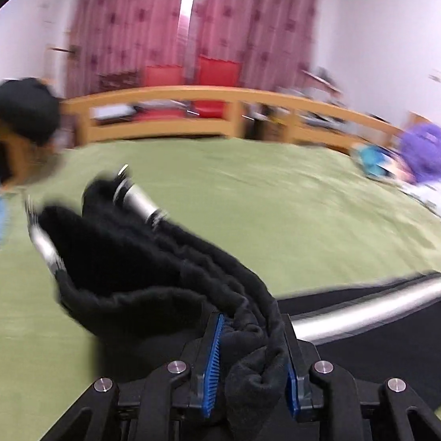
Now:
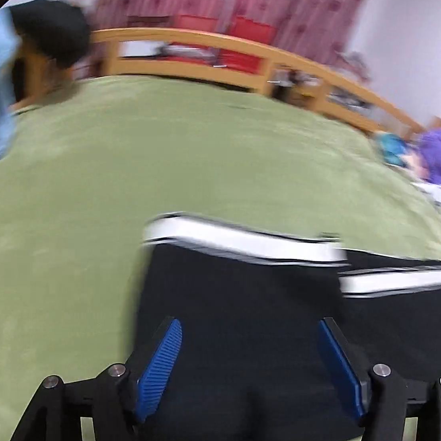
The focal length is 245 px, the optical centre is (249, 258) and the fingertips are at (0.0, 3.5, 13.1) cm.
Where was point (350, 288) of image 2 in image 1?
[327, 330]
